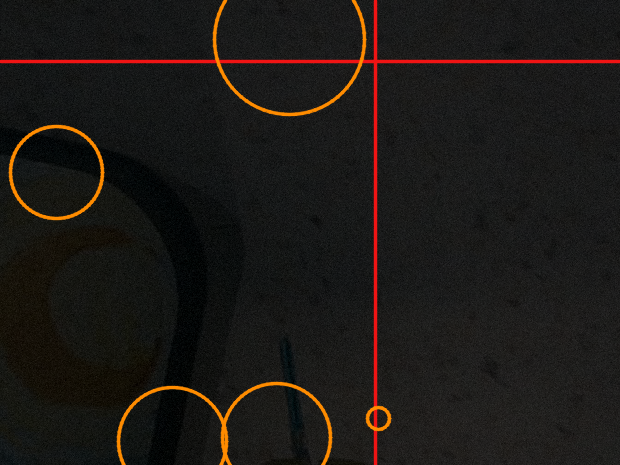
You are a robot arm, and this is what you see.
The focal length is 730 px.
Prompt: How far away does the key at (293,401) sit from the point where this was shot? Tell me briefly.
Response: The camera is 14.8 cm from the key at (293,401).

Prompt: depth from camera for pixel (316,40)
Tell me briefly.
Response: It's roughly 15.1 cm from the lens.

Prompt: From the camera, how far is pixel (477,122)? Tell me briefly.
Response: 15.2 cm from the camera.

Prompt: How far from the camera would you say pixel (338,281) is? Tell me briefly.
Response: That's 15.3 cm.

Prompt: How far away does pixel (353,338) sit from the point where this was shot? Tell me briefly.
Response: Close to 15.3 cm.

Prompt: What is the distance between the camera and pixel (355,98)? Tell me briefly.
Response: 15.2 cm or so.

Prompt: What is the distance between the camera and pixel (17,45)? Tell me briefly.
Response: Pixel (17,45) sits about 15.1 cm away.

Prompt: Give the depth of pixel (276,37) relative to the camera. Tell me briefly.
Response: Approximately 15.1 cm.

